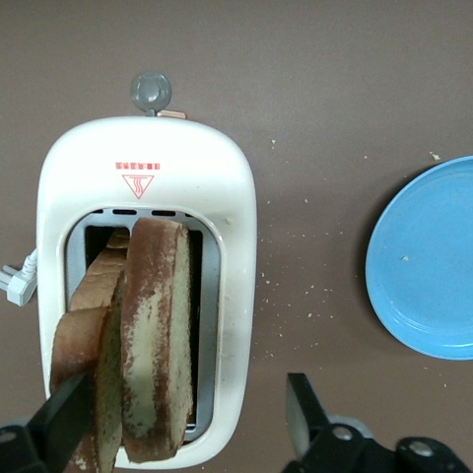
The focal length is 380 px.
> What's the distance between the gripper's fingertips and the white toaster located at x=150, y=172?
The gap from the gripper tips to the white toaster located at x=150, y=172 is around 109 mm.
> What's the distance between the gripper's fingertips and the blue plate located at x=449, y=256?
The gap from the gripper tips to the blue plate located at x=449, y=256 is around 324 mm.
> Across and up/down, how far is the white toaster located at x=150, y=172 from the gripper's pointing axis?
To center the white toaster located at x=150, y=172 on the tool axis, the gripper moves 23 mm left and 95 mm up.
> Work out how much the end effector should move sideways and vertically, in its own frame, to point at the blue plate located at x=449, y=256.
The in-plane displacement from the gripper axis to the blue plate located at x=449, y=256 amounts to 244 mm right and 28 mm up.
